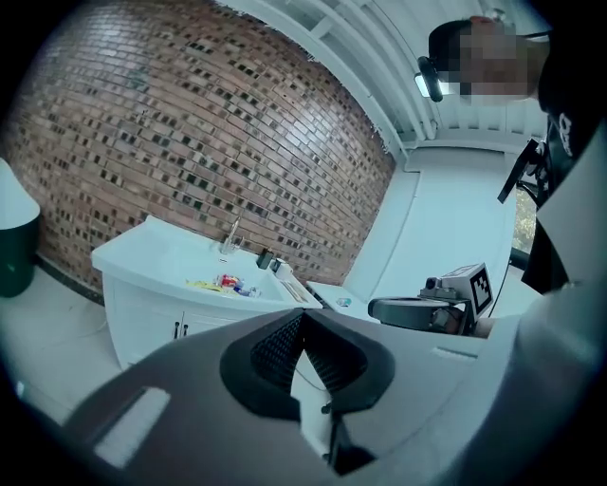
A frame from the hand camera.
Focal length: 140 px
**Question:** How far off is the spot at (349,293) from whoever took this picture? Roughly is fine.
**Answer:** Approximately 150 cm.

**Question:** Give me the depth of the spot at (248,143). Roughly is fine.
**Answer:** Approximately 76 cm.

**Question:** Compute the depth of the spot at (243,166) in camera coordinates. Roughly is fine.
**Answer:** Approximately 79 cm.

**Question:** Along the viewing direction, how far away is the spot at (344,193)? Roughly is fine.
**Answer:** Approximately 127 cm.

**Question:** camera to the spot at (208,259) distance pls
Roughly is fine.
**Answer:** Approximately 72 cm.

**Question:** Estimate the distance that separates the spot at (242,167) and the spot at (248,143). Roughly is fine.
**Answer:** Approximately 16 cm.

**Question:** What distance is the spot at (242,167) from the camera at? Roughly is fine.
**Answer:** Approximately 79 cm.

